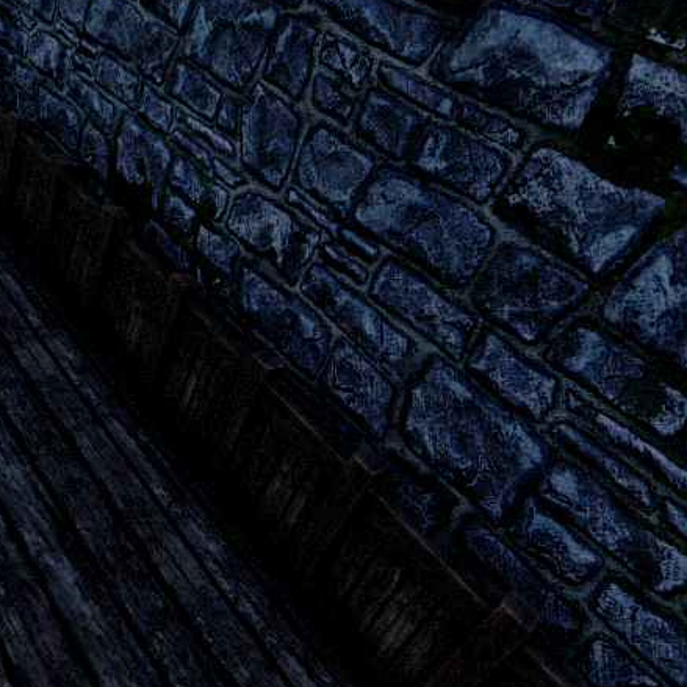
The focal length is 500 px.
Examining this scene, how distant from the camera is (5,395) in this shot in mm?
3453

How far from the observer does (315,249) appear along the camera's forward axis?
3236mm

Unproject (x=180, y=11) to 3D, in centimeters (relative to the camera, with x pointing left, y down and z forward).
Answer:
(120, -246, 385)

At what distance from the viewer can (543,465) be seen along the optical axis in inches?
96.1

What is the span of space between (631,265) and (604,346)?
1.22ft

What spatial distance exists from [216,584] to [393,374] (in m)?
1.62

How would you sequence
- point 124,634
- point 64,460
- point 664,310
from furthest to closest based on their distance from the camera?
point 64,460, point 124,634, point 664,310

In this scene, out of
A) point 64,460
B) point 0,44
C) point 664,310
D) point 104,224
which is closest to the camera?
point 664,310

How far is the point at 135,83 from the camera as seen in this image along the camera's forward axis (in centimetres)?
427

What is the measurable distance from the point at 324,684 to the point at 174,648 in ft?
2.73

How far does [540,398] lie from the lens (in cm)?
243

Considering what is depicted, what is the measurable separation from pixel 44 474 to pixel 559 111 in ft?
11.3

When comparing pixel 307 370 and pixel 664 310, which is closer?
pixel 664 310

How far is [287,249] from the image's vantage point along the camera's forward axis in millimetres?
3384

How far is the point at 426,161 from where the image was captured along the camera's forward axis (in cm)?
271

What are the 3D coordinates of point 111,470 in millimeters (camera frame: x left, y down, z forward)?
(1495, 827, 3300)

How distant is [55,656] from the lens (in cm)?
231

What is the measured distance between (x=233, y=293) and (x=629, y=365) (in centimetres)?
265

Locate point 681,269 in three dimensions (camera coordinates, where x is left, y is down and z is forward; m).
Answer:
(-1.41, -0.30, 2.03)

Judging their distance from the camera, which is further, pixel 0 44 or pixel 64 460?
pixel 0 44

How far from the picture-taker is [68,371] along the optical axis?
12.8 ft

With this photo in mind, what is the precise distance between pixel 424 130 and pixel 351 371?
144 centimetres

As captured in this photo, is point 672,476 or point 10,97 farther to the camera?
point 10,97
